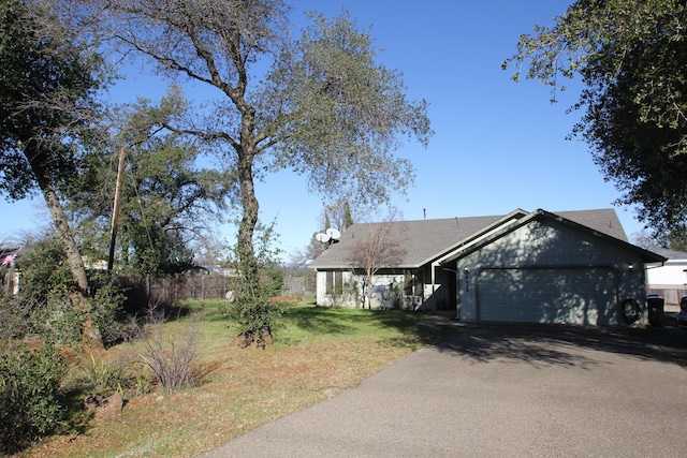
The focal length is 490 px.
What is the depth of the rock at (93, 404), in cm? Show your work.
Endpoints: (82, 401), (106, 401)
Real size ≈ 34.9 cm
Apparent size = 106 - 82 = 24 px
Depth = focal length × real size / apparent size = 490 × 34.9 / 24 = 712.5 cm
